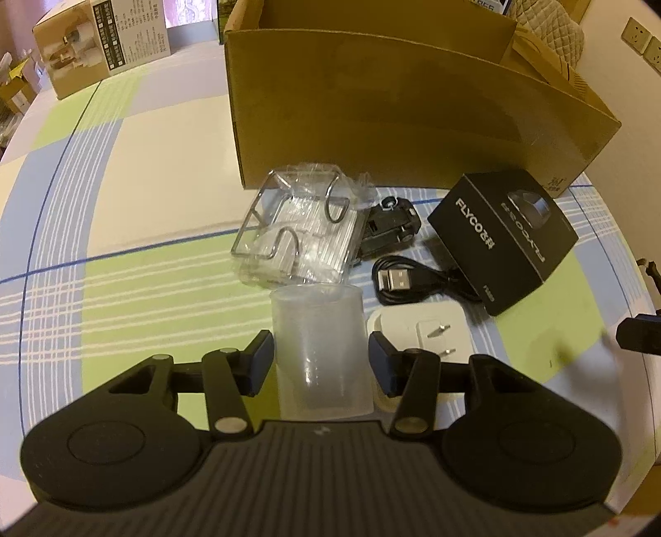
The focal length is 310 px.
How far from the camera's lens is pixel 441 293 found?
0.656 feet

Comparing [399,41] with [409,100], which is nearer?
[399,41]

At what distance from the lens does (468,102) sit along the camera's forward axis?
0.160m

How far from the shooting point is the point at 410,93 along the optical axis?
155 millimetres

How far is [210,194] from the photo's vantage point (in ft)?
0.729

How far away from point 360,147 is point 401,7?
23.0 cm

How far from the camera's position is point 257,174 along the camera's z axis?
0.697ft

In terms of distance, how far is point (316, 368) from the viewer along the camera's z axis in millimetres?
129

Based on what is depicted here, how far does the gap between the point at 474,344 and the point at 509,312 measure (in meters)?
0.045

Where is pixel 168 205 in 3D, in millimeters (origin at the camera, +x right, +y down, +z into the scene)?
(-119, -44, 214)

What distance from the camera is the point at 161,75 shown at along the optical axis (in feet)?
0.966

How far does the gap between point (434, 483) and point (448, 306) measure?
140 millimetres

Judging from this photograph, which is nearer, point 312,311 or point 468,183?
point 312,311

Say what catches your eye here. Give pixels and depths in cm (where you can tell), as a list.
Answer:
- black USB cable (409, 281)
- translucent plastic cup (320, 351): 13.1 cm
- black FLYCO box (501, 241): 15.1 cm
- white plug adapter (429, 331): 16.0 cm
- open cardboard box (393, 111): 16.8 cm
- wire rack (299, 239)

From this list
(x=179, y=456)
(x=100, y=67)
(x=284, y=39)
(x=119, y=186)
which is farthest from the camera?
(x=100, y=67)

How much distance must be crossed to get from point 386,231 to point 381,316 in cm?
6.2

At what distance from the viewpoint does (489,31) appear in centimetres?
26.7

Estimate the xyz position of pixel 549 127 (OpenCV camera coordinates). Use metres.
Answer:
(0.176, -0.106, 0.174)
